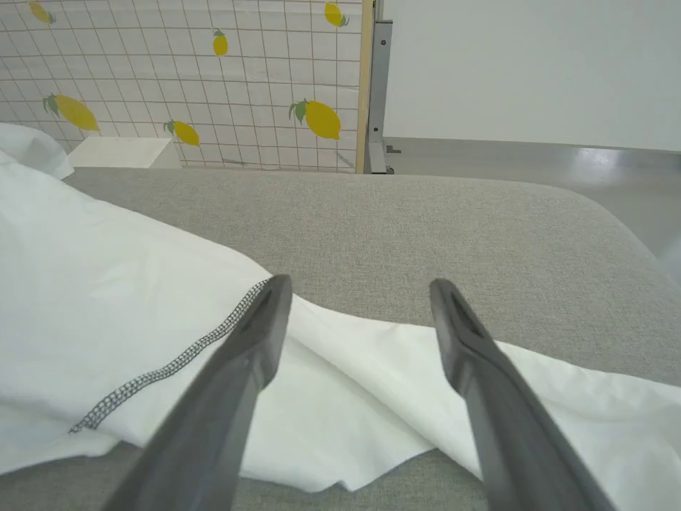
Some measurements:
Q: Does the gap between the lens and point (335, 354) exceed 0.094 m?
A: yes
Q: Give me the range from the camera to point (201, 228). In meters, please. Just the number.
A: 0.301
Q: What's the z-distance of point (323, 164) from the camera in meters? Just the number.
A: 0.877
